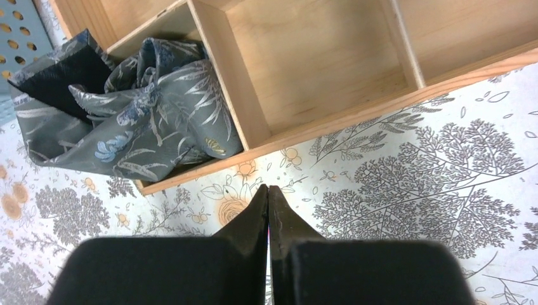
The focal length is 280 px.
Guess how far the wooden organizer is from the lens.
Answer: 8.0 inches
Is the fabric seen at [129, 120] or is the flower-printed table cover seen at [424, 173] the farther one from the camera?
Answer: The flower-printed table cover
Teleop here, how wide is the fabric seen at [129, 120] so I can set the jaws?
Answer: 5.3 inches
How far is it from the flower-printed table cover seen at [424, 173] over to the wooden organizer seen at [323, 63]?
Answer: 4.4 inches
